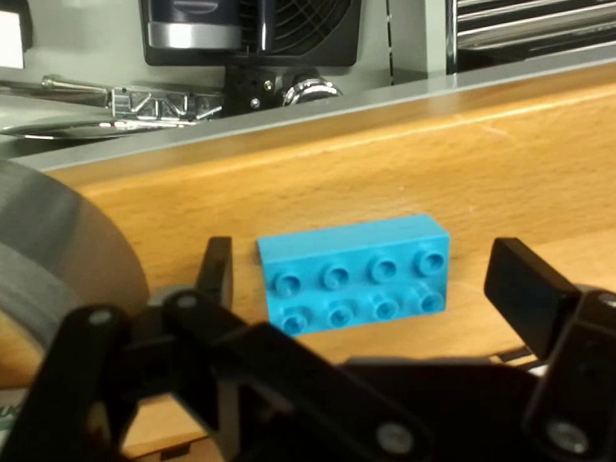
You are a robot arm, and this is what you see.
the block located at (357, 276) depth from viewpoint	6.3in
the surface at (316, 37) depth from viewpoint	11.1in
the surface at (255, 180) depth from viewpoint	6.4in
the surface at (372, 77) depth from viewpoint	11.8in
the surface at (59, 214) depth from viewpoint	5.5in
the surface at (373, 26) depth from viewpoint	11.3in
